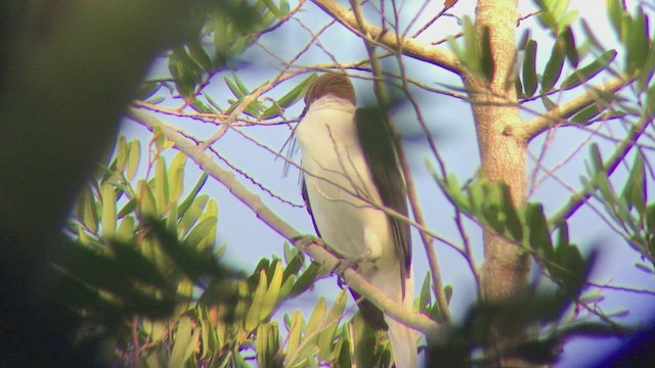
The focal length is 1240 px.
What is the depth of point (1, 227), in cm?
52.6
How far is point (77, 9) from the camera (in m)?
0.508
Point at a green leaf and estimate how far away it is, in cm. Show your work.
Location: (331, 325)
Edge pixels: (320, 356), (343, 290)
Size in the image = sqrt((343 - 320)**2 + (356 - 290)**2) = 70 px
Real size ~ 6.0 cm
Depth = focal length * real size / size in the image = 1240 * 6.0 / 70 = 106.3 cm
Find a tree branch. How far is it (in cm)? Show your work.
Location: (285, 228)
Edge pixels: (131, 108), (435, 332)
Size in the image = sqrt((435 - 131)**2 + (332 - 108)**2) = 378 px
Real size ~ 30.5 cm
Depth = focal length * real size / size in the image = 1240 * 30.5 / 378 = 100.1 cm
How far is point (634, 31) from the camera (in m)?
0.665
